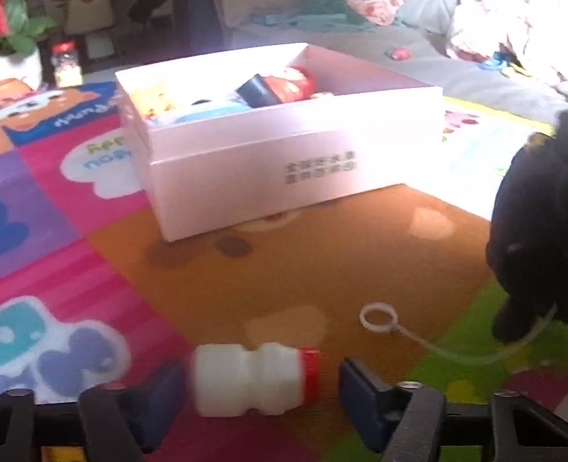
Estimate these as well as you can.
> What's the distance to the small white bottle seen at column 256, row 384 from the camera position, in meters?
The depth is 0.140 meters.
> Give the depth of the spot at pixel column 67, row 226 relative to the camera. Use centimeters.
It's about 26.5 centimeters away.
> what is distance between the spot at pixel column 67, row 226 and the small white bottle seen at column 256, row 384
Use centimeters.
Roughly 19.1 centimeters in a straight line.
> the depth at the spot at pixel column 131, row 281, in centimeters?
Its depth is about 21.7 centimeters.
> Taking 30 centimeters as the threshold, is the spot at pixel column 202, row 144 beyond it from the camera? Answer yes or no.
no
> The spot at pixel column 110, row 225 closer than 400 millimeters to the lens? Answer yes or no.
yes
